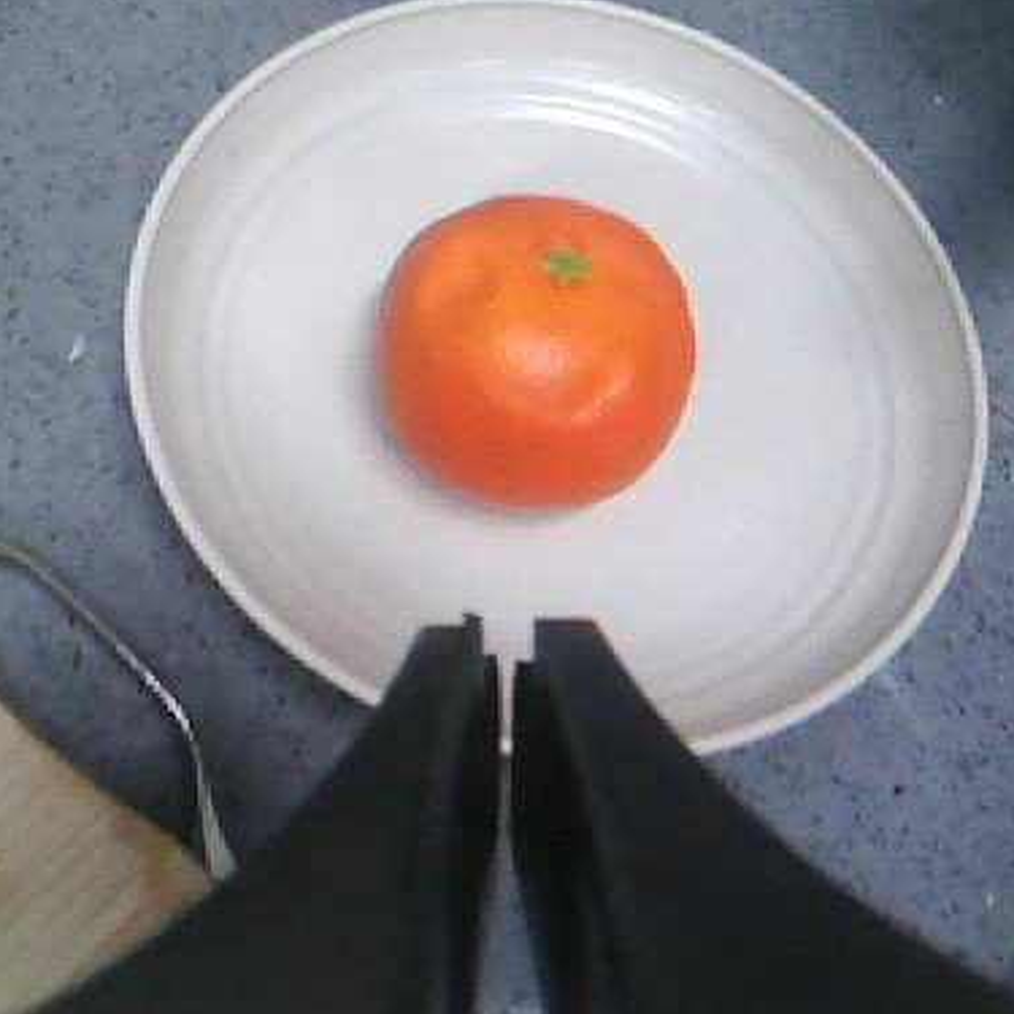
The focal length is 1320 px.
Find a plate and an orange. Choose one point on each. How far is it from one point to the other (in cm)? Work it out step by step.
Plate: pixel (780, 552), depth ≈ 31.7 cm
Orange: pixel (539, 350), depth ≈ 26.3 cm
Gap across the image ≈ 7.5 cm
Depth gap = 31.7 - 26.3 = 5.4 cm
Total distance = sqrt(gap across the image^2 + depth gap^2) = sqrt(7.5^2 + 5.4^2) = 9.2 cm
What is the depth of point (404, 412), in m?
0.28
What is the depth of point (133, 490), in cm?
29.5
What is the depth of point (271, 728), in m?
0.28
